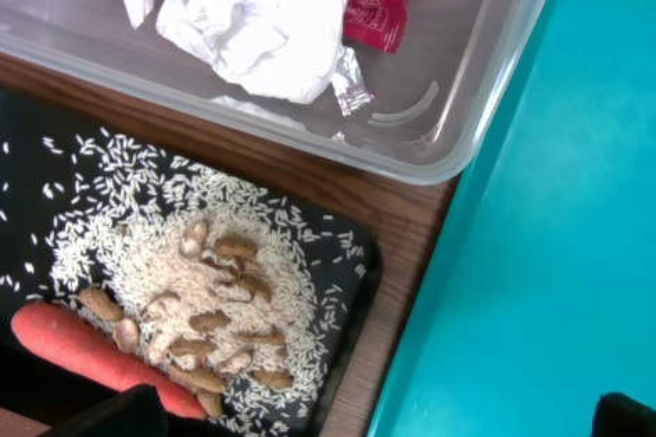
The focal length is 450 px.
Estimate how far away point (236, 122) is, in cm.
24.4
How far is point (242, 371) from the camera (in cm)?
29.1
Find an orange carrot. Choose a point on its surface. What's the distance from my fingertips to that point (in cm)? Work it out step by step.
Where the fingertips would meet: pixel (376, 410), depth ≈ 9.5 cm
Orange carrot: pixel (53, 333), depth ≈ 27.8 cm
Ahead = object depth - fingertip depth = 27.8 - 9.5 = 18.3 cm
Right of the fingertips ≈ -20.3 cm
Down from the fingertips ≈ 1.8 cm
Distance = √(ahead² + right² + down²) = √(18.3² + (-20.3)² + 1.8²) = 27.4 cm
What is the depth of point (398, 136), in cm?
25.1
